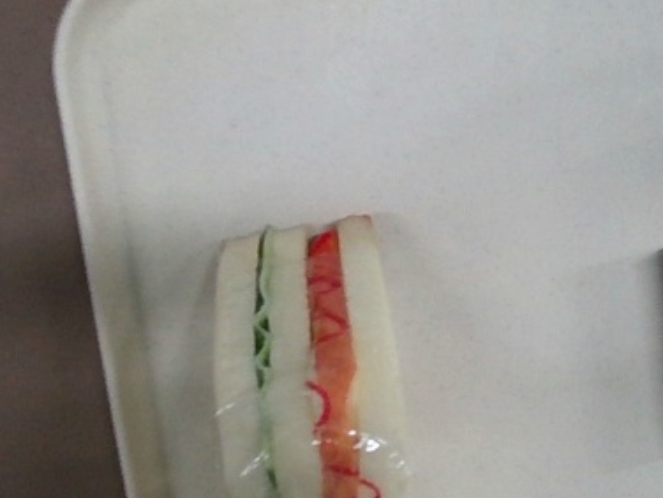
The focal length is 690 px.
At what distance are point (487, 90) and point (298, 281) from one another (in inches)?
3.49

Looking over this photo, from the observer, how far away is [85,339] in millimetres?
223

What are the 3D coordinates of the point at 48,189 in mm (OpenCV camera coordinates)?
(-88, -18, 216)

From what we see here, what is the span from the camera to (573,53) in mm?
219

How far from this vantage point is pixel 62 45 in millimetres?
207

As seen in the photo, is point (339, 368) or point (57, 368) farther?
point (57, 368)

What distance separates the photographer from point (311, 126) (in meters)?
0.217

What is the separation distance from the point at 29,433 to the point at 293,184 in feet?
0.401

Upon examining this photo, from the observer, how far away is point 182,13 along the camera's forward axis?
0.694ft

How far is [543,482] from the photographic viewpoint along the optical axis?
237mm

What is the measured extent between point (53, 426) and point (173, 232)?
0.257 feet

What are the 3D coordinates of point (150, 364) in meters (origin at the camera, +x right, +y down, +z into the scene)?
(-0.060, 0.038, 0.223)

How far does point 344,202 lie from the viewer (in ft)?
0.724

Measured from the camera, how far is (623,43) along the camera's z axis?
22.0 centimetres

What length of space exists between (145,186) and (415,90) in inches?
3.50

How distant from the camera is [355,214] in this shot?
22.1 cm

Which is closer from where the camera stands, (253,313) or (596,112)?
(253,313)

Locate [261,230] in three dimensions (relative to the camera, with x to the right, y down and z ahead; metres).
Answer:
(-0.022, -0.005, 0.219)

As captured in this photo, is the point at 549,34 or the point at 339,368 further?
the point at 549,34

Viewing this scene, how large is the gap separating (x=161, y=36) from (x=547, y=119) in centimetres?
12.2

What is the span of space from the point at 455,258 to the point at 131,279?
105 millimetres

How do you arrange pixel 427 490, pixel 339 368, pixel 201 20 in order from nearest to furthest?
pixel 339 368, pixel 201 20, pixel 427 490

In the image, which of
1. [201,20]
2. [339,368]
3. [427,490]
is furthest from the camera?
[427,490]
